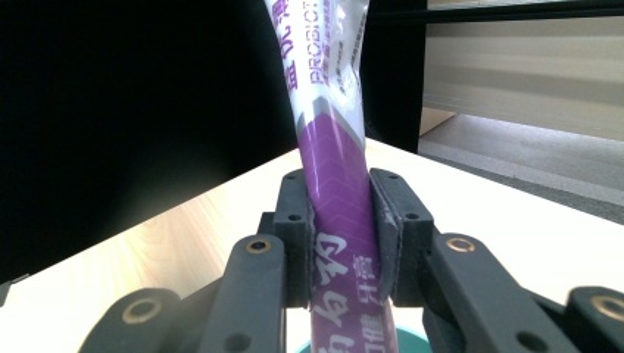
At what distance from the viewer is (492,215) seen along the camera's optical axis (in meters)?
0.33

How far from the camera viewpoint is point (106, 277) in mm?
364

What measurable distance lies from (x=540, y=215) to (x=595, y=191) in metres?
1.34

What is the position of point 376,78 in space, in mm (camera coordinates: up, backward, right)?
(364, -1192, 241)

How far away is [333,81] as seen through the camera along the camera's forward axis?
0.302ft

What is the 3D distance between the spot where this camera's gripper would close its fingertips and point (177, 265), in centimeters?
30.8

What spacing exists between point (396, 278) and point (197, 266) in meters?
0.32

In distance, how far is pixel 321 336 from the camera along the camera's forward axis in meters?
0.09

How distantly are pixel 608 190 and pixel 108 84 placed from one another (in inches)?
69.29

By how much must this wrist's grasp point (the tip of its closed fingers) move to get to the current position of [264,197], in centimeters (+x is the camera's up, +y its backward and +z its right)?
(-2.3, -33.0, -7.4)

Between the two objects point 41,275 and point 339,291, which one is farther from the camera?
point 41,275

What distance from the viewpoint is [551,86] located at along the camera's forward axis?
121.3 centimetres

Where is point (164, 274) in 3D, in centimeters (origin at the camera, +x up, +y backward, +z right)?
(-10.8, -35.0, -16.2)

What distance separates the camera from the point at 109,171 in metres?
0.71

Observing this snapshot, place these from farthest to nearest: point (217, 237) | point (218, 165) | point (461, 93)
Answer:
point (461, 93)
point (218, 165)
point (217, 237)

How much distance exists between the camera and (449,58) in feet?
4.77

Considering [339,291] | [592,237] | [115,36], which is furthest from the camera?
[115,36]

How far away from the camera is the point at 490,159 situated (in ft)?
5.32

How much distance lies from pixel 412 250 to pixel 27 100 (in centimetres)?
79.3

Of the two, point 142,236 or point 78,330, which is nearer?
point 78,330

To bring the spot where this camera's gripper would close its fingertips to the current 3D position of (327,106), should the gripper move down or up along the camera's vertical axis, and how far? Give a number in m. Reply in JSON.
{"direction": "up", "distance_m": 0.026}

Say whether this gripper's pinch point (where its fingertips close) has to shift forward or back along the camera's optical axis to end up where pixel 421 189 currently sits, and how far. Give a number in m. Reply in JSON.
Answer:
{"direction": "forward", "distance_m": 0.281}

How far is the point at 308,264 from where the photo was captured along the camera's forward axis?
78mm

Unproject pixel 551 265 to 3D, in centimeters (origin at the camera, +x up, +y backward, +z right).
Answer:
(-7.6, -26.9, 20.3)

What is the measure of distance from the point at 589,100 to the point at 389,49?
0.75 metres

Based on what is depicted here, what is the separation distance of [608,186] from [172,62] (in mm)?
1668

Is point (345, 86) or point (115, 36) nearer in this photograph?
point (345, 86)
